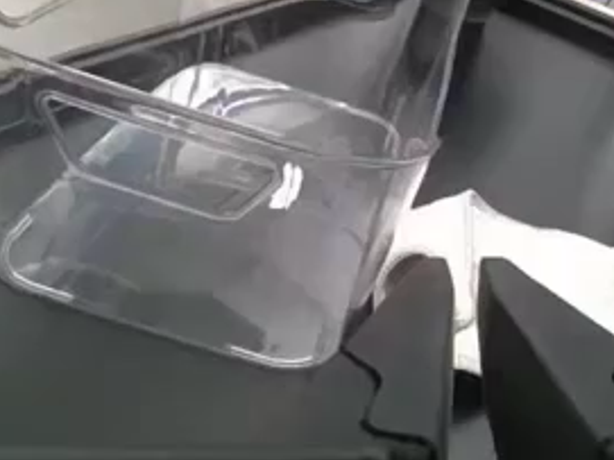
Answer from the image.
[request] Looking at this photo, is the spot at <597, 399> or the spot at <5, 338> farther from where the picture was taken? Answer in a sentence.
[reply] Looking at the spot at <597, 399> and the spot at <5, 338>, the one further back is the spot at <5, 338>.
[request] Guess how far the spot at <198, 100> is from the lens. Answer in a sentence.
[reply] The spot at <198, 100> is at a depth of 45.7 centimeters.
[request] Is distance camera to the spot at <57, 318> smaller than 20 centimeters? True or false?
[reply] false
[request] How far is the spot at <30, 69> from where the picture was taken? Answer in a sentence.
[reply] The camera's distance to the spot at <30, 69> comes out to 24.6 centimeters.
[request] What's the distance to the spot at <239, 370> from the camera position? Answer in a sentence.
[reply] Looking through the camera, the spot at <239, 370> is about 29.6 centimeters away.
